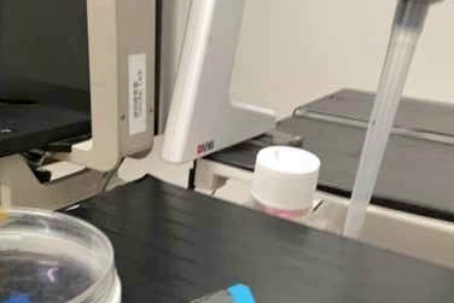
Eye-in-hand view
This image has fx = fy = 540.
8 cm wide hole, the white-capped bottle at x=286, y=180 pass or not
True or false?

true

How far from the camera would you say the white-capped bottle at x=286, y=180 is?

I'd say 0.319 m.

